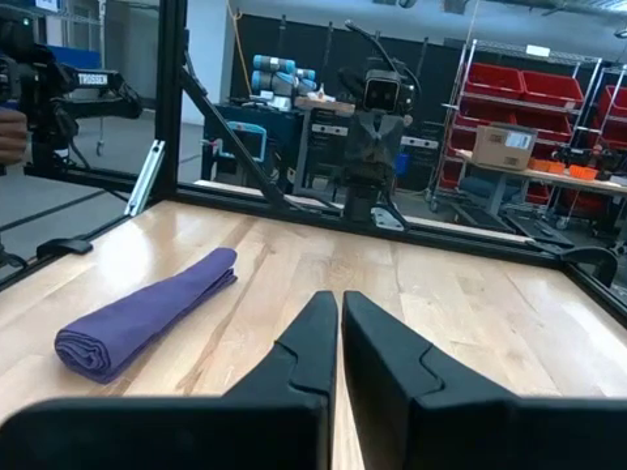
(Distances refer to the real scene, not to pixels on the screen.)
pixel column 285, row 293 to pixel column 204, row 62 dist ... 3.83 m
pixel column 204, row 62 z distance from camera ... 3.84 m
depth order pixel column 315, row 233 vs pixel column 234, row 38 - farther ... Pixel column 234, row 38
